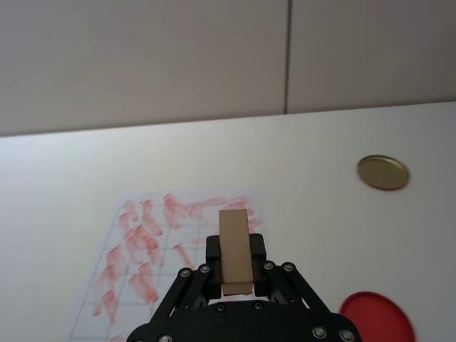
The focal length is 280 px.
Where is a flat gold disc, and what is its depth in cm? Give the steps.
Location: (384, 173)
Edges: (357, 172), (409, 172)
Apparent size = 409 - 357 = 52 px
Actual size ~ 6.7 cm
Depth = focal length * actual size / apparent size = 280 * 6.7 / 52 = 36.1 cm
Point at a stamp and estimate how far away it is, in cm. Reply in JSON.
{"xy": [235, 249], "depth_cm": 16.2}
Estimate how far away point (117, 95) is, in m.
0.49
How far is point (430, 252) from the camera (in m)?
0.30
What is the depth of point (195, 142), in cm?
47.7
